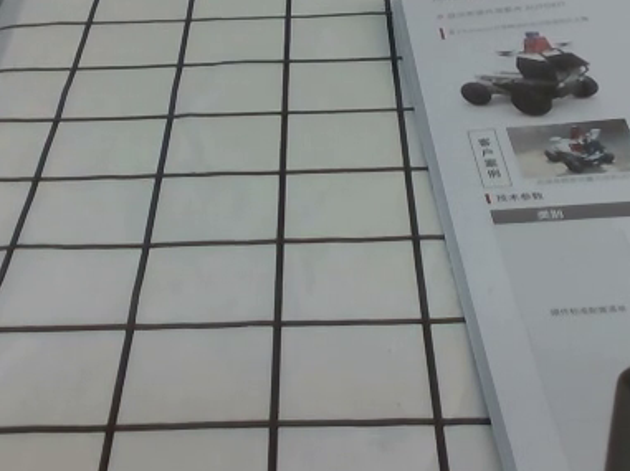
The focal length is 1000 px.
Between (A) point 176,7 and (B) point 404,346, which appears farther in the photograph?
(A) point 176,7

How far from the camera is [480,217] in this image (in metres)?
0.40

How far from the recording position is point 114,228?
1.379 ft

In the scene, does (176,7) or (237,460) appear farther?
(176,7)

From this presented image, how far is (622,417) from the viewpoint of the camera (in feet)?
0.36

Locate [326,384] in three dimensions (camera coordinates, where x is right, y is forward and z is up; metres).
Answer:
(0.004, 0.353, -0.052)

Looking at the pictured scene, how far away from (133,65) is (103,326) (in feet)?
0.60

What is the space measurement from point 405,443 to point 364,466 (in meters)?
0.02

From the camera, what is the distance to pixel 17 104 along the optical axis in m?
0.49

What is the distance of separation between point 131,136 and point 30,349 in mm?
132

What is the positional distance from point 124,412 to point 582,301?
169mm

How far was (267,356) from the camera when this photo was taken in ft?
1.20

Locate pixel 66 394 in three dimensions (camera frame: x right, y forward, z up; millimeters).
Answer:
(-88, 356, -56)

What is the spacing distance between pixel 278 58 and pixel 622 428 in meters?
0.42

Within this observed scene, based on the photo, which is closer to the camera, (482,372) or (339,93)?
(482,372)

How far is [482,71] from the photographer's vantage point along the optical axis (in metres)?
0.48

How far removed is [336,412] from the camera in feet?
1.13

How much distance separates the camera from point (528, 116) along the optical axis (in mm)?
450

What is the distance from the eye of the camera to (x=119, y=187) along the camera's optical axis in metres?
0.44

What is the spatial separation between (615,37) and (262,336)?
0.25 metres

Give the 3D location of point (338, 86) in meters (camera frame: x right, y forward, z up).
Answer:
(0.011, 0.489, 0.074)
